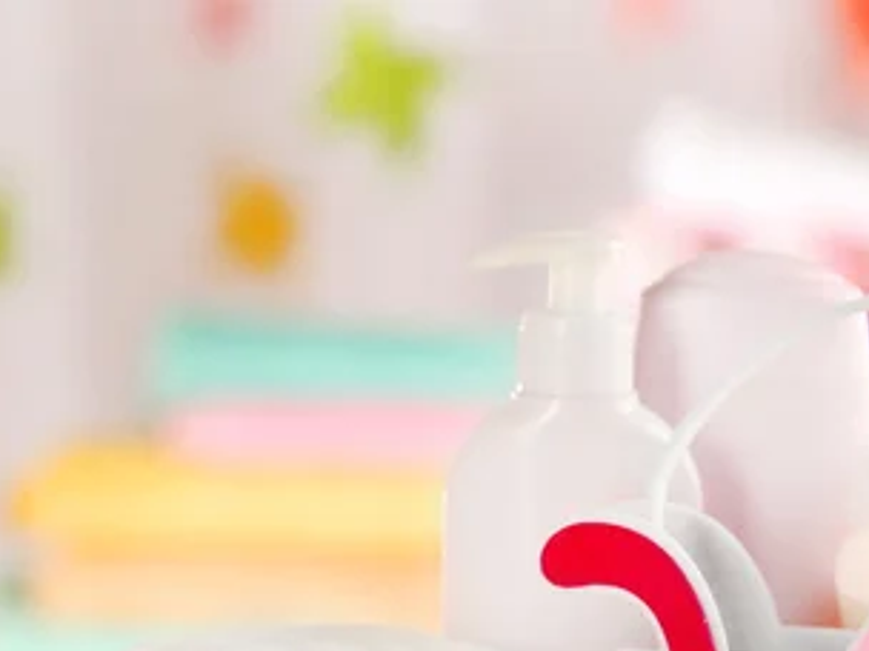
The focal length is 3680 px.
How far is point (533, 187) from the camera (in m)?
2.512
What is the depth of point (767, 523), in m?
1.219
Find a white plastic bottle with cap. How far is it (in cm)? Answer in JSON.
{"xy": [553, 469], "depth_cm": 119.2}
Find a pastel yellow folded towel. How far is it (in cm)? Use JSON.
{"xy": [224, 503], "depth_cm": 187.0}
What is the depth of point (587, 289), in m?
1.201
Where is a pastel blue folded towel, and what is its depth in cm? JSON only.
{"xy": [324, 364], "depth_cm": 197.4}
